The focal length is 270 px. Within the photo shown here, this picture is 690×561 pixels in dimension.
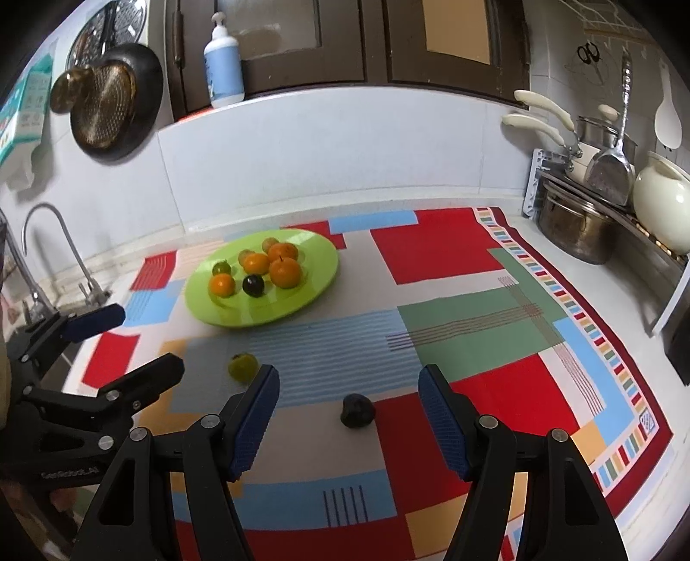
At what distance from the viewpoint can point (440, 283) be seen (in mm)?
329

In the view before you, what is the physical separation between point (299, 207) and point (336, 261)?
0.162m

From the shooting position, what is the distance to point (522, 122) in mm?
332

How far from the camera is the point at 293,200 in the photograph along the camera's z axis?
43.5 centimetres

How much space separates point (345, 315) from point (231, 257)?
22.0cm

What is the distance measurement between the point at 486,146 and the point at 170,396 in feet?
2.072

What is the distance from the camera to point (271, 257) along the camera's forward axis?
1.135ft

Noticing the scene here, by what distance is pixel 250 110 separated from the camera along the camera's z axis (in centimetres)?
31.8

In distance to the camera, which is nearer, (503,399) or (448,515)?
(448,515)

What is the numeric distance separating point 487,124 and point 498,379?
45.5 cm

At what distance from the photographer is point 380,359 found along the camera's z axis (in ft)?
0.812

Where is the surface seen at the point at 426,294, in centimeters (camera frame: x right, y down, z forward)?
(9.4, -0.3, 31.5)

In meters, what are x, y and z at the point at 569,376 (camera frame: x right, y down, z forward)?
(0.235, 0.085, 0.200)

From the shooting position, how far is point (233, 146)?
0.350 metres

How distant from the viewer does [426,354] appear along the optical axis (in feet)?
0.811

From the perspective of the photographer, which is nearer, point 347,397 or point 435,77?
point 347,397

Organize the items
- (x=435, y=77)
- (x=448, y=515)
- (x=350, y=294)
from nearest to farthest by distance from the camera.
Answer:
(x=448, y=515) < (x=350, y=294) < (x=435, y=77)

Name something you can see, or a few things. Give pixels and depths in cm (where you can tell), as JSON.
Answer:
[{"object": "loose green fruit", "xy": [243, 367], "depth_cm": 22.1}, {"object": "lime-green plate", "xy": [319, 250], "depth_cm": 37.4}, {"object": "steel pot", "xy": [573, 233], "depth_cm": 35.0}, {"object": "loose dark fruit", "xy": [357, 411], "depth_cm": 18.6}, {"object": "bottle", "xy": [221, 69]}]
